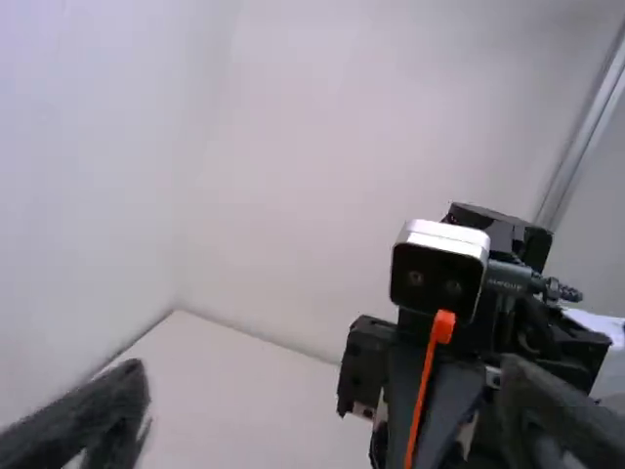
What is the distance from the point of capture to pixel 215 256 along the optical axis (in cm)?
99.3

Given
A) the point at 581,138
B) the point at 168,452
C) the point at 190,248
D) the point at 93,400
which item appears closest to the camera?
the point at 93,400

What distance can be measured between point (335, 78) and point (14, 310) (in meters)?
0.728

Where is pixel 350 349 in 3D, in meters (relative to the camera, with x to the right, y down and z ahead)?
(0.016, 0.061, 0.210)

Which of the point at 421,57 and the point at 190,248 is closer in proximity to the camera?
the point at 421,57

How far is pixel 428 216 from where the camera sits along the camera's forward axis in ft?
2.941

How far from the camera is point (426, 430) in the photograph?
152 mm

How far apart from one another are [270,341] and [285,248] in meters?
0.259

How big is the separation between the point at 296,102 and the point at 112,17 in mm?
428

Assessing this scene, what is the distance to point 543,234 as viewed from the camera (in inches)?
10.14

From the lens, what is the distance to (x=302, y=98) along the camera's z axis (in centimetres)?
87.9

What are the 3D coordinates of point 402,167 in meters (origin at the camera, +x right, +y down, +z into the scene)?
(0.189, -0.163, 0.881)

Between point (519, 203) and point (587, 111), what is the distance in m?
0.224

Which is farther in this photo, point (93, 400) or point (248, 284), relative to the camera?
point (248, 284)

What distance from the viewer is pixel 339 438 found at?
0.757 metres

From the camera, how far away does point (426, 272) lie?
172 millimetres

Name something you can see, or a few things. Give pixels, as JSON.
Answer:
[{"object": "tie", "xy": [442, 327]}]

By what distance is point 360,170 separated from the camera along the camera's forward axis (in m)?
0.896
